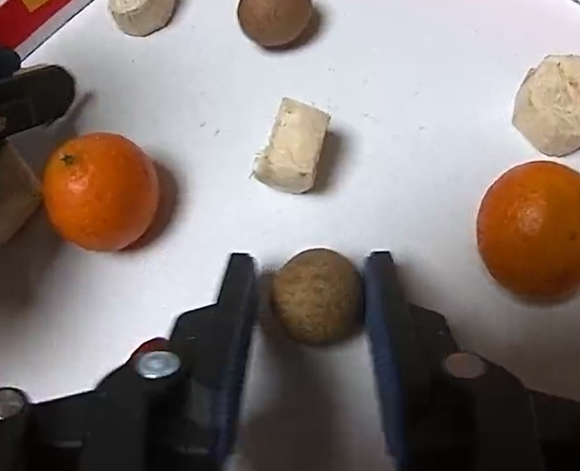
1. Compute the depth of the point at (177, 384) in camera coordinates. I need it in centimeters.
Approximately 7.8 cm.
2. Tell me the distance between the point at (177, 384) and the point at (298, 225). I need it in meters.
Roughly 0.066 m in a straight line.
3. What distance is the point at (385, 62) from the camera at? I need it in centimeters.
It's roughly 14.9 cm from the lens.
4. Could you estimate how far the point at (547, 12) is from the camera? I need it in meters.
About 0.145 m from the camera.
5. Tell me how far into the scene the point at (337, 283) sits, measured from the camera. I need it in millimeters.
I'd estimate 110 mm.
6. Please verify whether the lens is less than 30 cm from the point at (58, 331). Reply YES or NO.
YES.
